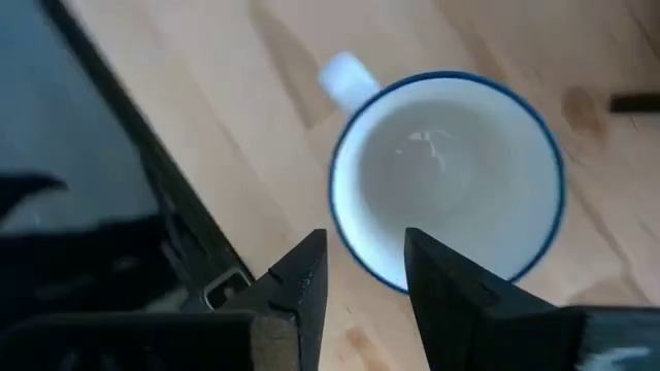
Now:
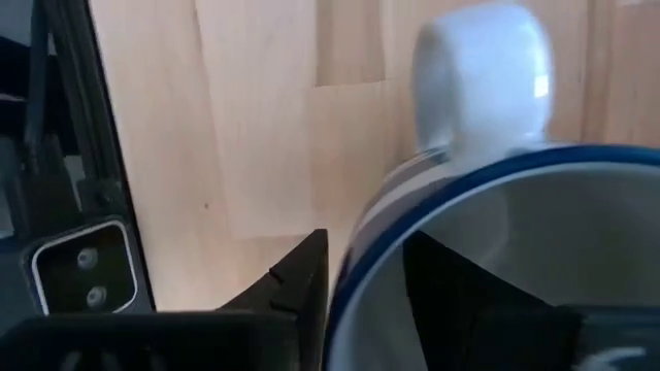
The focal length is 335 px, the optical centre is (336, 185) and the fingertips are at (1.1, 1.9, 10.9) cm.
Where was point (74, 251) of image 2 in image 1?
[221, 290]
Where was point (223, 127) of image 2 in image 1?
[265, 177]
